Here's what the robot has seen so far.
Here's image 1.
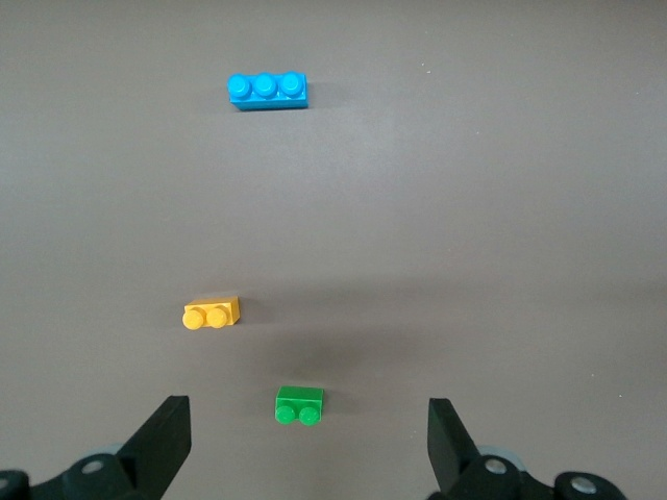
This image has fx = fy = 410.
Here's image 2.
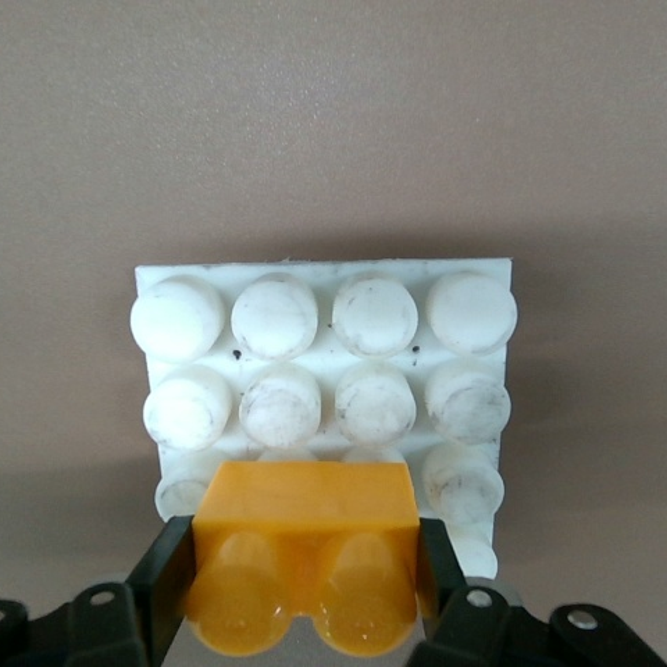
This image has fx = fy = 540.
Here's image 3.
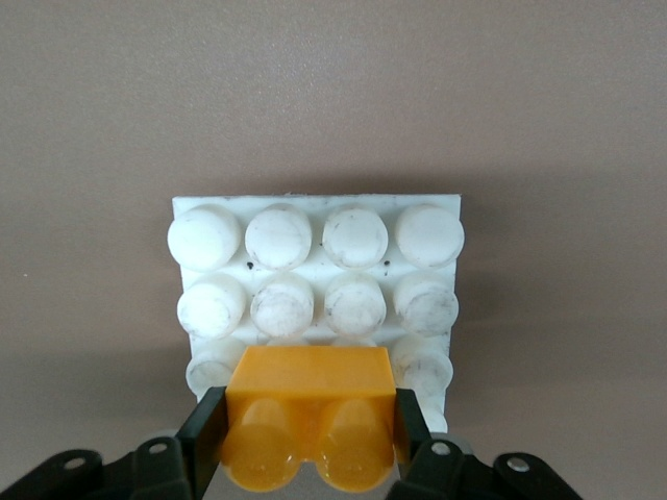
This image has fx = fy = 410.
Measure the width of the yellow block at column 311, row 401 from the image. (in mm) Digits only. 58
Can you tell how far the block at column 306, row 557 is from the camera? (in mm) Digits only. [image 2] 138
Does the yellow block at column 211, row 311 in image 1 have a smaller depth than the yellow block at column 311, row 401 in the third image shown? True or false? false
